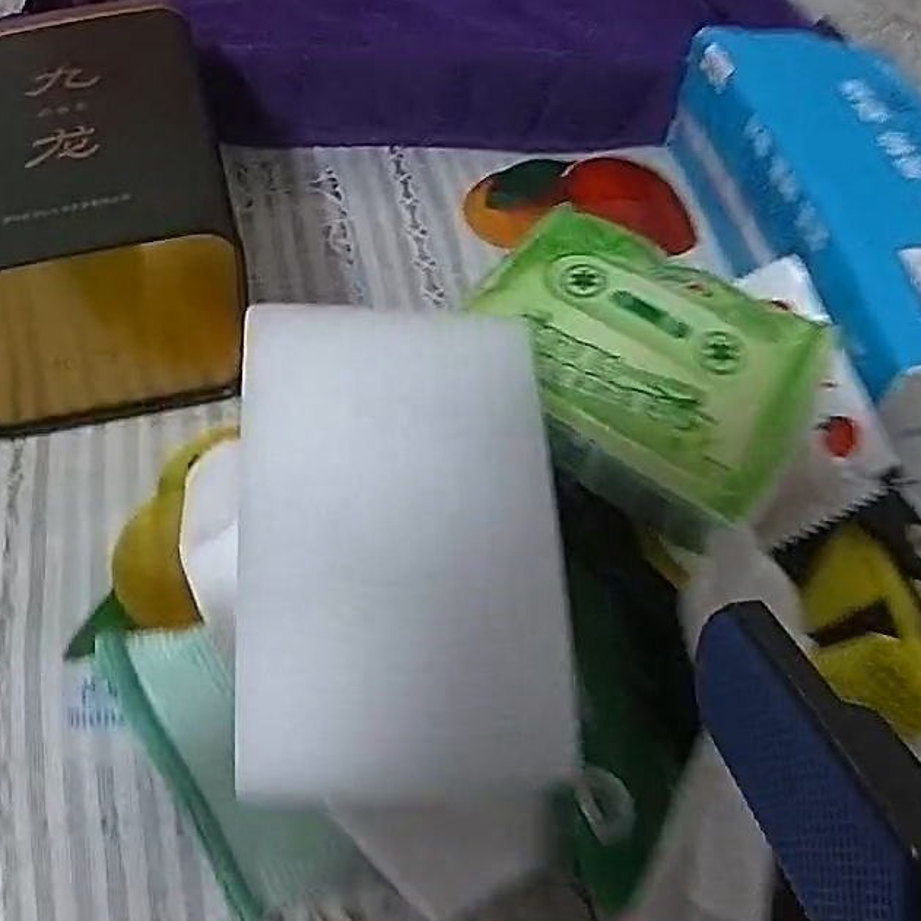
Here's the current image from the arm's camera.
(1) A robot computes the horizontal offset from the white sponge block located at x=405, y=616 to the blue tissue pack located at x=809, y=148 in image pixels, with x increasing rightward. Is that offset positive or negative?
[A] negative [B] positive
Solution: B
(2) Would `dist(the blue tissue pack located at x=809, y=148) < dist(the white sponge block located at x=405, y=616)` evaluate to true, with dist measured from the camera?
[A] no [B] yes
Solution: A
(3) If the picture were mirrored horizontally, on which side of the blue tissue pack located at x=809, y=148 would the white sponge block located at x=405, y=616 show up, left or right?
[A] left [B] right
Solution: B
